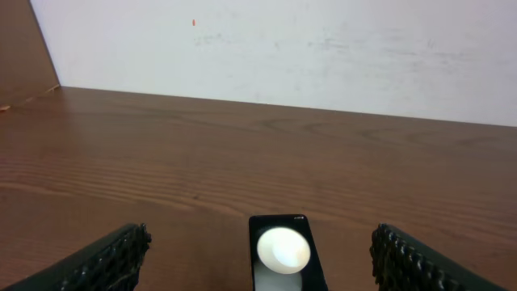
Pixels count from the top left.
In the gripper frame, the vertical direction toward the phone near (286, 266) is down.
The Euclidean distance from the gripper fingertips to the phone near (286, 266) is 18.4 cm.
